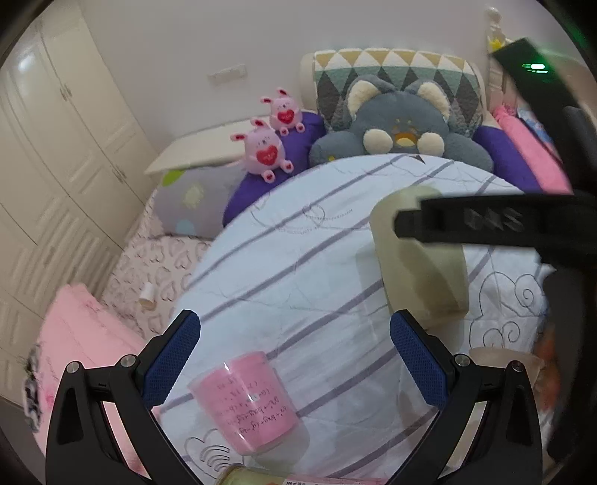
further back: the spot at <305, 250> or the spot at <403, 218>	spot at <305, 250>
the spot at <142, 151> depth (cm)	144.8
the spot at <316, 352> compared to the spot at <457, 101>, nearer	spot at <316, 352>
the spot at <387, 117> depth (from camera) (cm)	61.6
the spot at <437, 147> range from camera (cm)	56.8
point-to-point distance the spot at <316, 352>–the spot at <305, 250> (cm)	10.9
